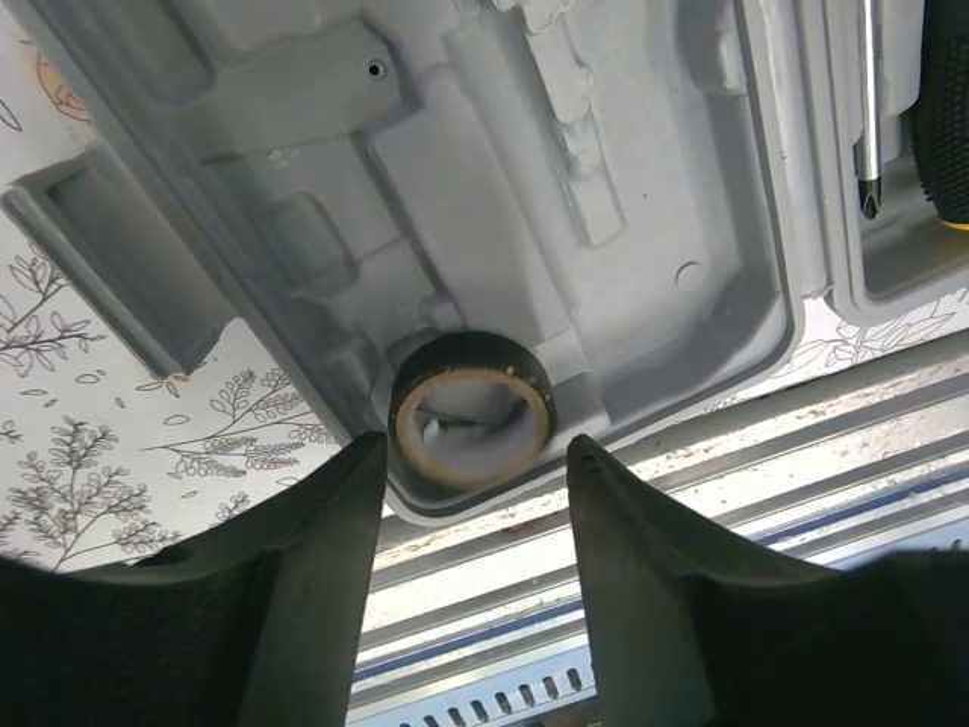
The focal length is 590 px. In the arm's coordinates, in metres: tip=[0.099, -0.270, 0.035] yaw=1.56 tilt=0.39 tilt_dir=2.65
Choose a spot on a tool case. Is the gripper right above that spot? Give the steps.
Tool case: pixel (610, 185)
Going straight down, the gripper lands at: (464, 412)
Gap right in the image ≈ 0.037 m
Gap up in the image ≈ 0.058 m
Image right, in the arm's axes = (cos(yaw), sin(yaw)) = (cos(1.56), sin(1.56)) = (0.011, 1.000)
Image up, in the arm's axes = (-sin(yaw), cos(yaw)) = (-1.000, 0.011)
Move = gap right * image right + gap up * image up = 0.037 * (0.011, 1.000) + 0.058 * (-1.000, 0.011) = (-0.058, 0.038) m
Goal = tip + move = (0.099, -0.270) + (-0.058, 0.038) = (0.041, -0.232) m
Length of the move = sqrt((-0.058)^2 + 0.038^2) = 0.069 m
Lined up (within 0.02 m)? 0.069 >= 0.02, so no
